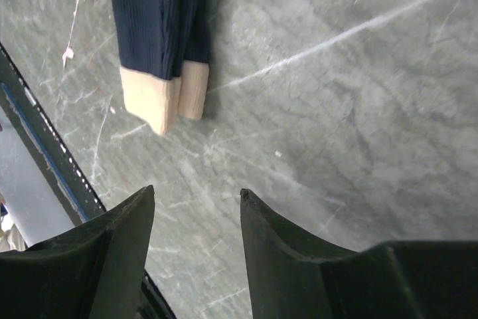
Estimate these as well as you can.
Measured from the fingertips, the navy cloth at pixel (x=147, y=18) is 104 mm away.
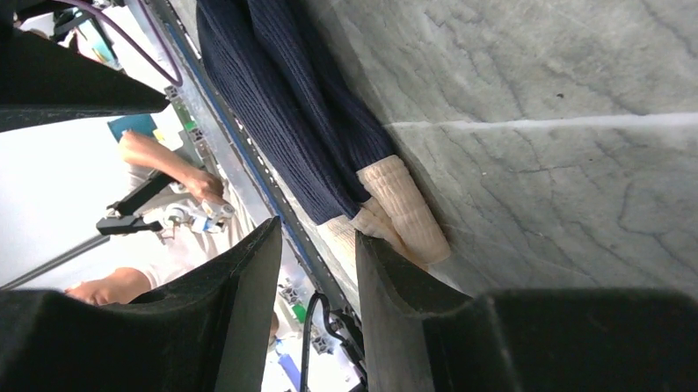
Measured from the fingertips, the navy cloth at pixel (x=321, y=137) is 40 mm away.
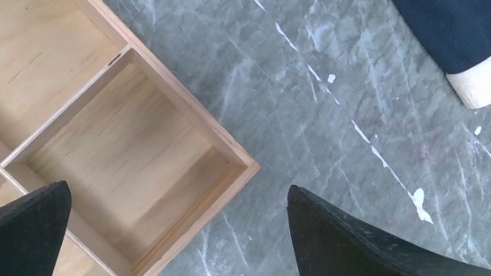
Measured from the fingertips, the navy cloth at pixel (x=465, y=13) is 286 mm away.
